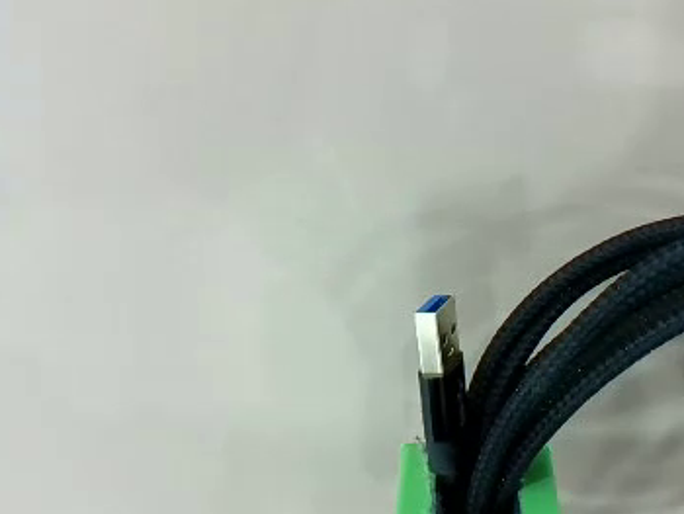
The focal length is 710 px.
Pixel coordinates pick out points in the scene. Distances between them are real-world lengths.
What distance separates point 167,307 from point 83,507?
0.089m

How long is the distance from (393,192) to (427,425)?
0.191ft

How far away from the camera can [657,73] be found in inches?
5.61

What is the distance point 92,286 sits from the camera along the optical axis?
0.193 m

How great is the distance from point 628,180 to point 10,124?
0.534 ft

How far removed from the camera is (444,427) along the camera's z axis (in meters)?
0.130

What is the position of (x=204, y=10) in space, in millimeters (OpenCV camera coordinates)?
(-34, -59, 162)

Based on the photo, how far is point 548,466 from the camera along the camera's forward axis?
12.8 cm

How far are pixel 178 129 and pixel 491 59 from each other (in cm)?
7.7

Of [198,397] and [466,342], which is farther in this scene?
[198,397]

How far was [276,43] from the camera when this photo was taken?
6.31 inches

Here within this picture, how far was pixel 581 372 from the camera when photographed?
12.1 cm

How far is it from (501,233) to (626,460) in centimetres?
7.2

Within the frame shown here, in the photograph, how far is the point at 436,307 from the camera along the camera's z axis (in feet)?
0.417

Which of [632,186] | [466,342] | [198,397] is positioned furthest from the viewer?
[198,397]

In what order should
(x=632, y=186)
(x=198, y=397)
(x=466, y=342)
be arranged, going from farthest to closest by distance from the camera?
(x=198, y=397)
(x=466, y=342)
(x=632, y=186)

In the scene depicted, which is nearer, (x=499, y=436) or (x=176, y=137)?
(x=499, y=436)

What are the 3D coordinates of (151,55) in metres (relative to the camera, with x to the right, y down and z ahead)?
(-0.048, -0.050, 0.168)

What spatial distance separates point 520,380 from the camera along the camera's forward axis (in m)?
0.132

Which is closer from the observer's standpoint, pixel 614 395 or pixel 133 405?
pixel 614 395

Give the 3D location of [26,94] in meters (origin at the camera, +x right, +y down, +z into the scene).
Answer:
(-0.088, -0.045, 0.179)

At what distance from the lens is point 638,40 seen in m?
0.141

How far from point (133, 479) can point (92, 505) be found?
0.080 feet
